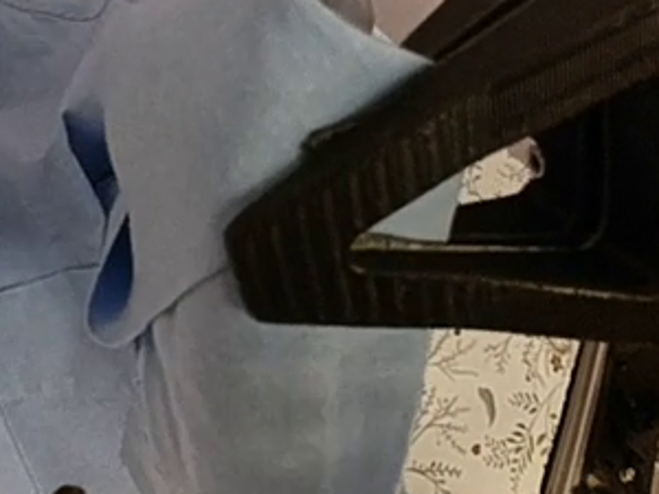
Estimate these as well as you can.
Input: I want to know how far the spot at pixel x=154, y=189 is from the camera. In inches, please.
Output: 4.1
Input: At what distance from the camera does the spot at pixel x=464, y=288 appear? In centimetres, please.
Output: 9.9
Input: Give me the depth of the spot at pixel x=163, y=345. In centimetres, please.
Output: 11.4
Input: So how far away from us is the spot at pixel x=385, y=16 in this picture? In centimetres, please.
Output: 69.3
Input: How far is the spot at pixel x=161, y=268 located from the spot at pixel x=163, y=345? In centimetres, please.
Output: 1.4
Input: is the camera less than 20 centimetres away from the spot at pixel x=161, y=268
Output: Yes
